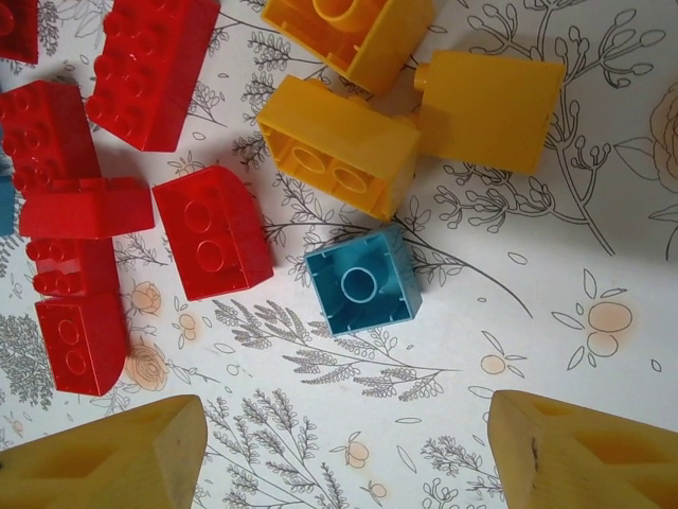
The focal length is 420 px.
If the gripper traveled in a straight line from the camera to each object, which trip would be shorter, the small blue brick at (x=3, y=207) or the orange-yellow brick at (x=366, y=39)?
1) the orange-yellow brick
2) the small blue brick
1
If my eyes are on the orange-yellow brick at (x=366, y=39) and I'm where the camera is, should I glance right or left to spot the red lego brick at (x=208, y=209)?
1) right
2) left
2
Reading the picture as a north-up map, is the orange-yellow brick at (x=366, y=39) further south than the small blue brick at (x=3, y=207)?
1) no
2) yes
1
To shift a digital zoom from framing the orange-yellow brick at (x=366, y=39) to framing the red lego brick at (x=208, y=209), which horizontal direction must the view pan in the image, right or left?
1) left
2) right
1
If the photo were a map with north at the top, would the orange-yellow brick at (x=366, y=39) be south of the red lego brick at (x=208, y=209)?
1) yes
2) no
2
